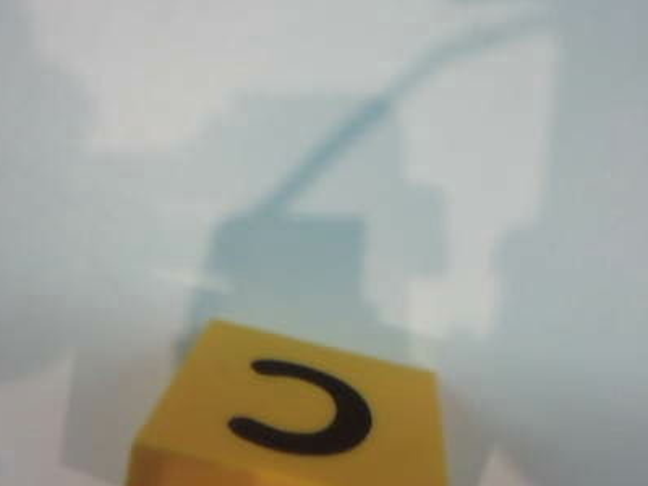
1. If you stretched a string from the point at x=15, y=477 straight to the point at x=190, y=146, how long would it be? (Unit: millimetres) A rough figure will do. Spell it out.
ninety millimetres
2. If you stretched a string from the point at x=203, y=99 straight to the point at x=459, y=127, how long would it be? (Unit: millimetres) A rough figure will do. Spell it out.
forty-nine millimetres
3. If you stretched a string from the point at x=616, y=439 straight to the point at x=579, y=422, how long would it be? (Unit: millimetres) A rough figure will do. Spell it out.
ten millimetres
